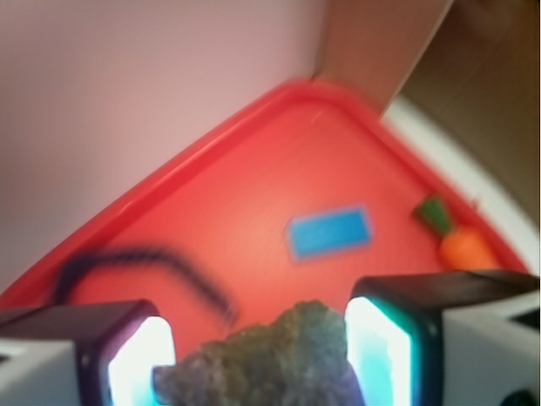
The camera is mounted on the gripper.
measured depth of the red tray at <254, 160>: 26.4 centimeters.
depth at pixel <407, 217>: 23.6 centimeters.
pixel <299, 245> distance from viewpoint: 23.5 centimeters.
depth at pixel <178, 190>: 25.8 centimeters.
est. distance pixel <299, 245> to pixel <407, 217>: 9.7 centimeters.
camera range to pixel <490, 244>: 21.2 centimeters.
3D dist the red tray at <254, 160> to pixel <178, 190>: 7.6 centimeters.
